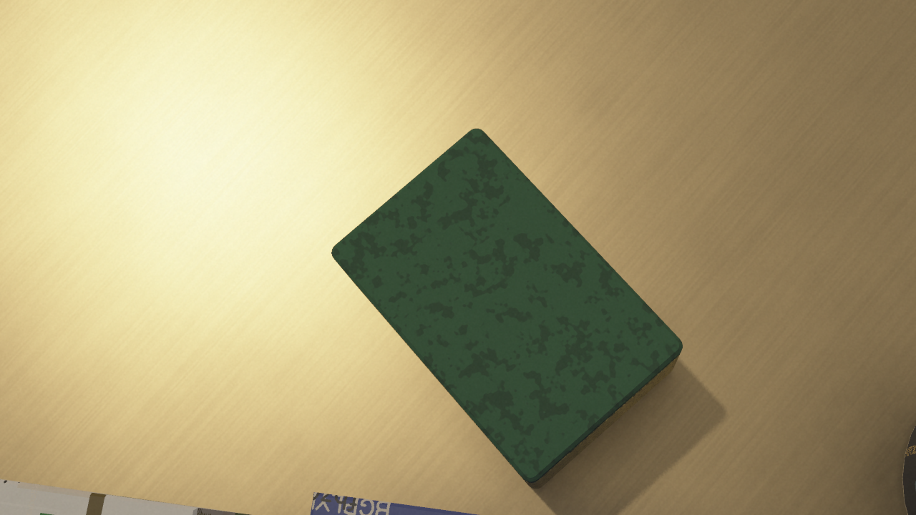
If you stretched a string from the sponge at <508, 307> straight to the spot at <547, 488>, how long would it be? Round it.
approx. 6 centimeters

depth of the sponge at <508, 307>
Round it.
approx. 33 centimeters

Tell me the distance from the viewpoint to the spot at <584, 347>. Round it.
approx. 32 centimeters

